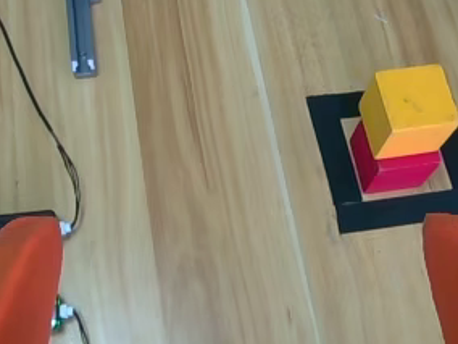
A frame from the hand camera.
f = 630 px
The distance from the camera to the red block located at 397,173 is 0.392 m.
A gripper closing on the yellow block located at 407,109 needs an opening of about 0.052 m.
